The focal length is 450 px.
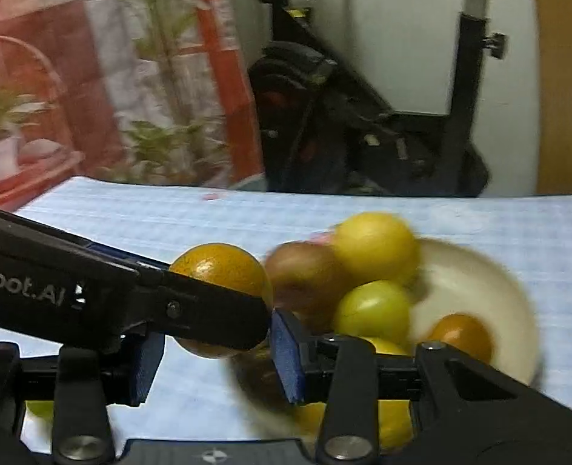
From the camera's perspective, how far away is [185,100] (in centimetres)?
108.1

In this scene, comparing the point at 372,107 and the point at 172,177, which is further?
the point at 172,177

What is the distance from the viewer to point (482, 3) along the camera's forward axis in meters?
0.724

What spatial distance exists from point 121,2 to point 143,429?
3.169 feet

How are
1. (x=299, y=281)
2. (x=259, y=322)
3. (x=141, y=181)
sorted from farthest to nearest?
(x=141, y=181) > (x=299, y=281) > (x=259, y=322)

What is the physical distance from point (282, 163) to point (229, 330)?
1252mm

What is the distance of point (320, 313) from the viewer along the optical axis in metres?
0.245

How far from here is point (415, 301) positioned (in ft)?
0.983

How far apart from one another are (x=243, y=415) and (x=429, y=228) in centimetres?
23.2

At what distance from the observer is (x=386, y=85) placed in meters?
1.293

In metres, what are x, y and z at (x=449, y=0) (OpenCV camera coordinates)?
(0.446, -0.583, 1.017)

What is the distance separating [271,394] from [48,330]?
0.171m

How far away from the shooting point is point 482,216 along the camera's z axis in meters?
0.390

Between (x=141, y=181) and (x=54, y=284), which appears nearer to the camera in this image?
(x=54, y=284)

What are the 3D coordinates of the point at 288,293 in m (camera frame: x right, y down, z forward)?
(0.002, 0.033, 0.248)

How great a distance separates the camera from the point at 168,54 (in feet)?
3.337

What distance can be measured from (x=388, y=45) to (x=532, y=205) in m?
0.978

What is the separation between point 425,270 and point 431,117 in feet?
2.453

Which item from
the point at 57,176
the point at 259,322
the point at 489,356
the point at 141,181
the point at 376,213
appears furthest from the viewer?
the point at 141,181

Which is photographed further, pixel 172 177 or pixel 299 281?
pixel 172 177

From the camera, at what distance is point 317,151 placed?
123.6 centimetres

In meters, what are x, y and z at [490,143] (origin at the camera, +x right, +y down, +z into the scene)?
(0.558, -0.228, 1.123)

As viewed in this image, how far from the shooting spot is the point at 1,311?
62 mm
